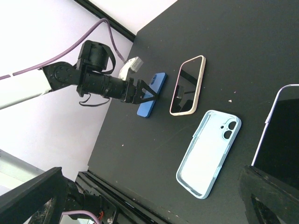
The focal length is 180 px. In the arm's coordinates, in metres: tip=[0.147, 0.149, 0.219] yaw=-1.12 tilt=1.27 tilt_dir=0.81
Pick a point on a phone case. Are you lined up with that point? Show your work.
Phone case: at (209, 153)
Where the gripper would land if lowered straight down: (295, 217)
Gap right in the image ≈ -0.089 m
Gap up in the image ≈ 0.108 m
Image right, in the arm's axes = (cos(yaw), sin(yaw)) = (cos(-1.12), sin(-1.12)) = (0.436, -0.900)
Image up, in the arm's axes = (-sin(yaw), cos(yaw)) = (0.900, 0.436)
Move = gap right × image right + gap up × image up = -0.089 × (0.436, -0.900) + 0.108 × (0.900, 0.436) = (0.058, 0.127) m
Goal = tip + move = (0.147, 0.149) + (0.058, 0.127) = (0.205, 0.276) m
Length of the move = √(0.058² + 0.127²) = 0.140 m
Lined up (within 0.02 m)? 0.140 ≥ 0.02, so no
